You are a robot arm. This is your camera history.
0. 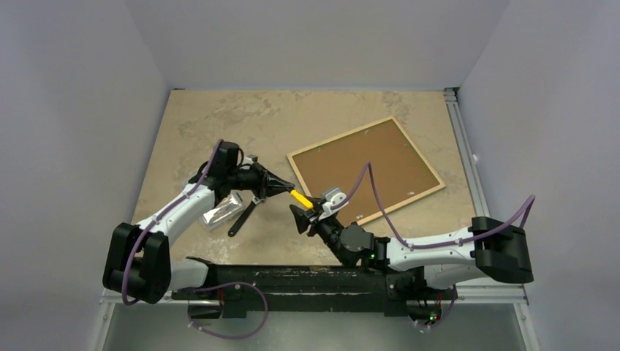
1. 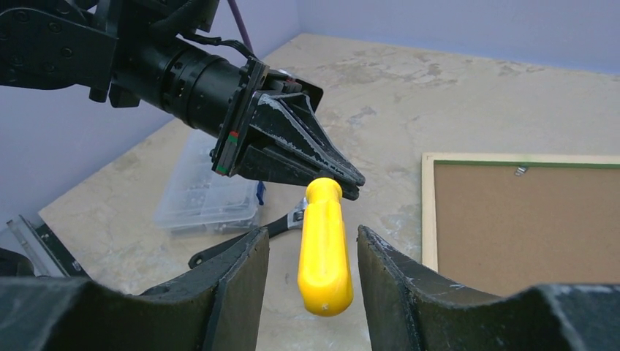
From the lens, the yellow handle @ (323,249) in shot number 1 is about 11.0 centimeters away.
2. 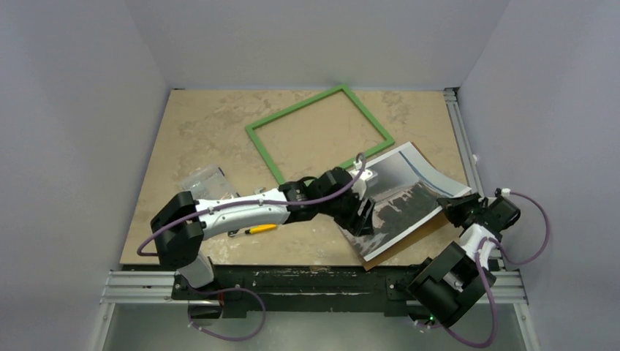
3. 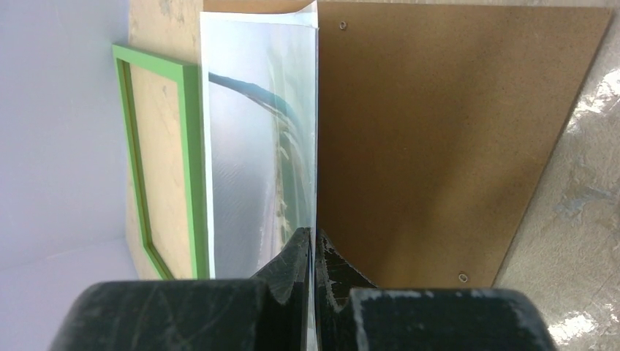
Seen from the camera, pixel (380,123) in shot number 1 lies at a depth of 51.9 centimeters.
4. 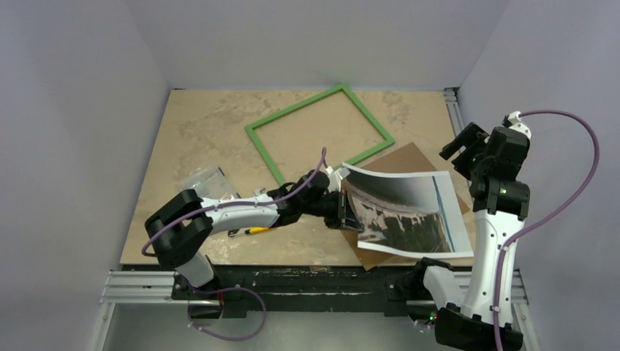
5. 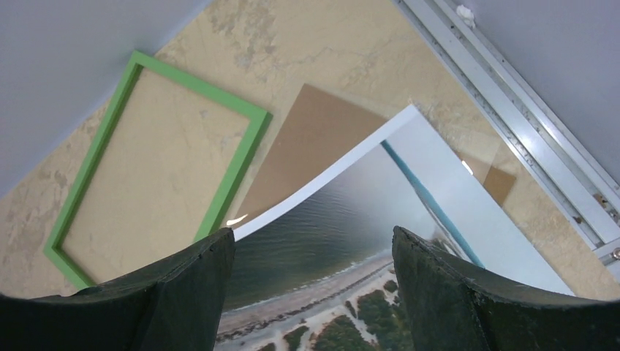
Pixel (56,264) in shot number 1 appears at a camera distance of 43.2 centimeters.
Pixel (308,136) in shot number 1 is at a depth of 20.2 centimeters.
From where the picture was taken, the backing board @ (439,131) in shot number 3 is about 15.1 centimeters away.
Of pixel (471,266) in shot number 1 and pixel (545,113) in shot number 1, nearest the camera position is pixel (471,266) in shot number 1.
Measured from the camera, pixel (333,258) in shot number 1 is 10.5 centimeters away.
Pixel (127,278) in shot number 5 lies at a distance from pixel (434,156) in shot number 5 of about 36.9 centimeters.
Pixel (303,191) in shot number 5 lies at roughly 44.7 centimeters from the camera.
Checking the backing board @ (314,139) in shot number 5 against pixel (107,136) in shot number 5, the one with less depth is the backing board @ (314,139) in shot number 5.
